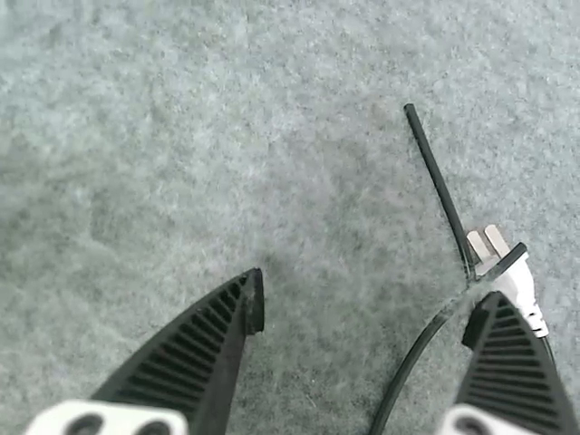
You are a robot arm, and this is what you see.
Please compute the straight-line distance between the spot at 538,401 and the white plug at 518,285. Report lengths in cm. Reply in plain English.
I get 12 centimeters.
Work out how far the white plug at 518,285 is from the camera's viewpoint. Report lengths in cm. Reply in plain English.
About 19 centimeters from the camera.
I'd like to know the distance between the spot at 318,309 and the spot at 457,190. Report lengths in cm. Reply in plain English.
My estimate is 10 centimeters.
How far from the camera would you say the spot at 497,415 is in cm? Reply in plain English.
Looks like 8 centimeters.
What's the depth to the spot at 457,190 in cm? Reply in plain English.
That's 21 centimeters.
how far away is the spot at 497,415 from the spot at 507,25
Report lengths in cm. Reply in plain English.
Around 26 centimeters, point to point.
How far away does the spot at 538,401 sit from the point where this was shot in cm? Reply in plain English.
8 centimeters or so.
